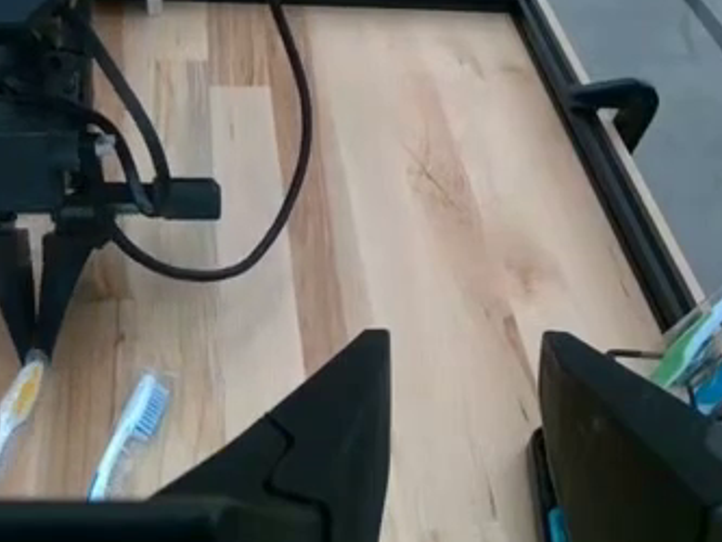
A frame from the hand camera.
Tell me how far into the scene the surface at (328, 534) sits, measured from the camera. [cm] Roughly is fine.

6 centimetres

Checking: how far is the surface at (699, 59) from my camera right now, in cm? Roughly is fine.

213 centimetres

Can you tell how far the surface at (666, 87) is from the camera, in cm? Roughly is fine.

201 centimetres

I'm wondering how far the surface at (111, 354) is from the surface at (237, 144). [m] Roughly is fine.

0.17 metres

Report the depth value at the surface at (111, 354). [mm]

383 millimetres

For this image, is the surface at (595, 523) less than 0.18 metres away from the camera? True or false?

true

